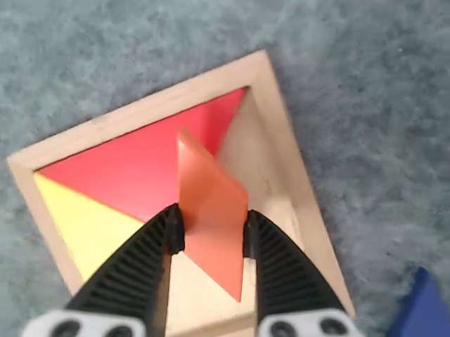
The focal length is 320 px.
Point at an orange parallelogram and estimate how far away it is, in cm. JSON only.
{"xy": [209, 203], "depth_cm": 12.1}
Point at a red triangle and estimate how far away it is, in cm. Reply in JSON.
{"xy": [133, 169], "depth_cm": 14.6}
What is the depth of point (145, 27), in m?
0.134
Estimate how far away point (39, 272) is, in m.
0.167
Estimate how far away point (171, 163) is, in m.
0.143
